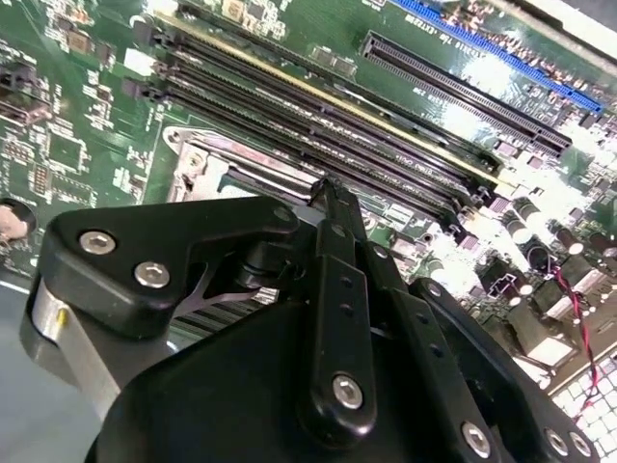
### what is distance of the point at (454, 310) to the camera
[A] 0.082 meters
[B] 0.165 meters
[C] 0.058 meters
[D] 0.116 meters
[D] 0.116 meters

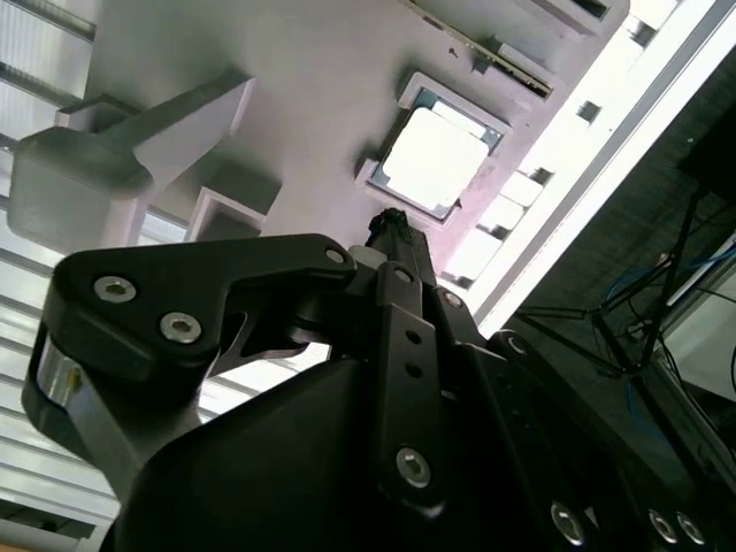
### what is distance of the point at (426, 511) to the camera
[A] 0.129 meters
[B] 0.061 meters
[B] 0.061 meters

